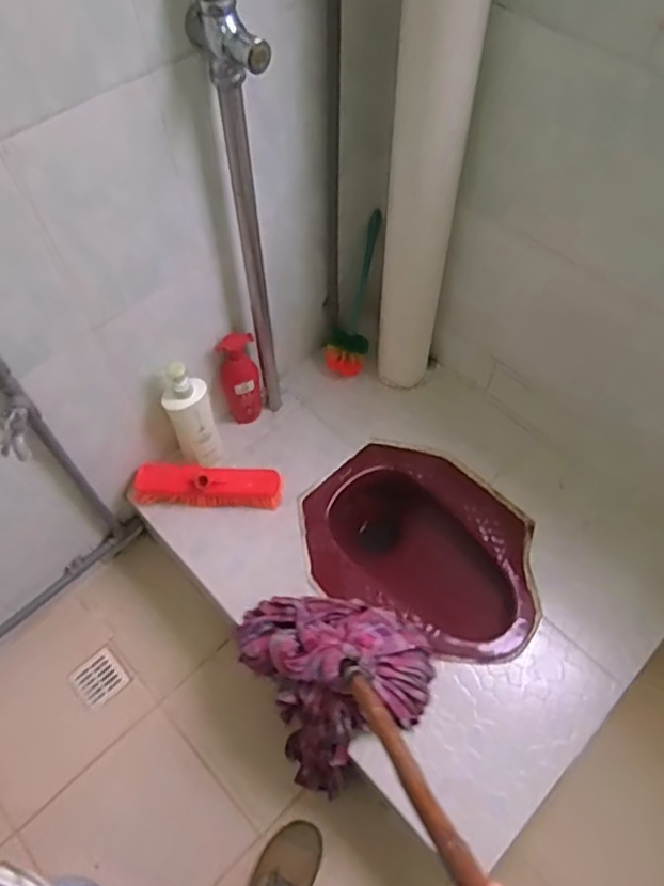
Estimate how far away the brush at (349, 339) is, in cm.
132.9
